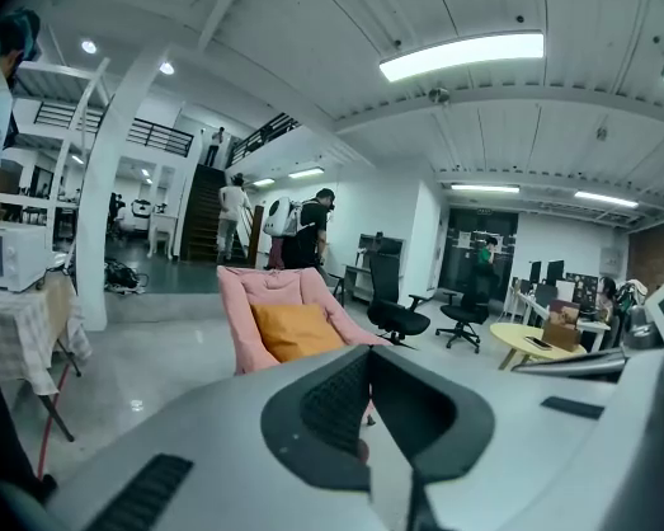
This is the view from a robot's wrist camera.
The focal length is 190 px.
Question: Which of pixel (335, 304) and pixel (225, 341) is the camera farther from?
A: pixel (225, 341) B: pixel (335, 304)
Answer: A

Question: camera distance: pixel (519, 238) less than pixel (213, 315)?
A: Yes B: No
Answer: B

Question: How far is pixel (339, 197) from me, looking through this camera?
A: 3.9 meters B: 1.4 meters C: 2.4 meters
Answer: A

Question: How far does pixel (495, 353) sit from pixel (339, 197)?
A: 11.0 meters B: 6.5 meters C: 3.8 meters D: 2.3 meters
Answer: C

